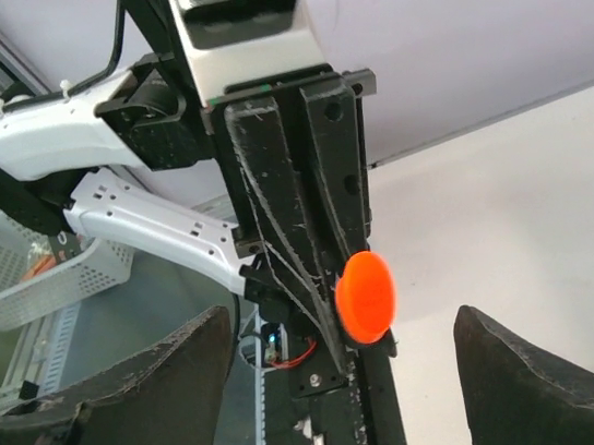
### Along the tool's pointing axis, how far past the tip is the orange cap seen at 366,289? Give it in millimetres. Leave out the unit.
7

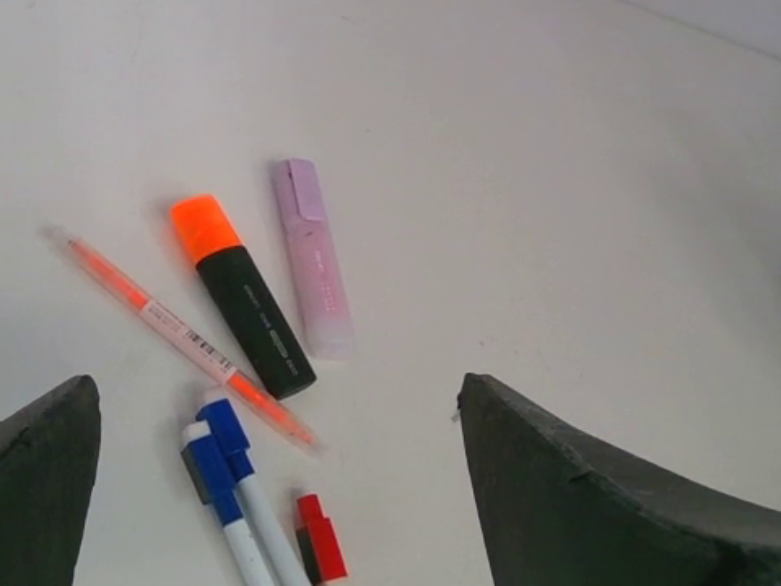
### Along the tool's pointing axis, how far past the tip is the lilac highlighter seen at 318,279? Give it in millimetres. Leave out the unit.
151

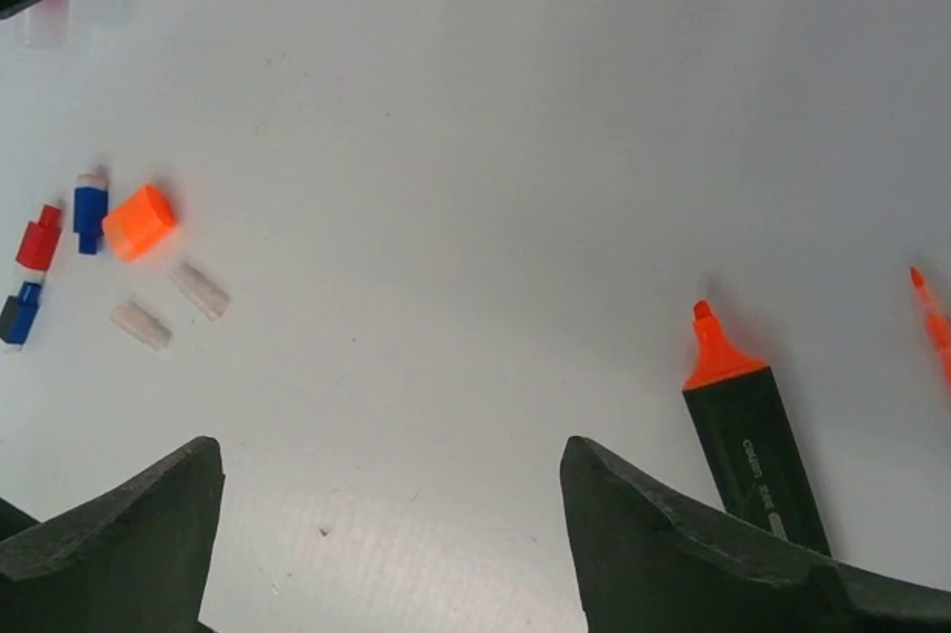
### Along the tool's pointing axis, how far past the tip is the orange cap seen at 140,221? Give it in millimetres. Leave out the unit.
178

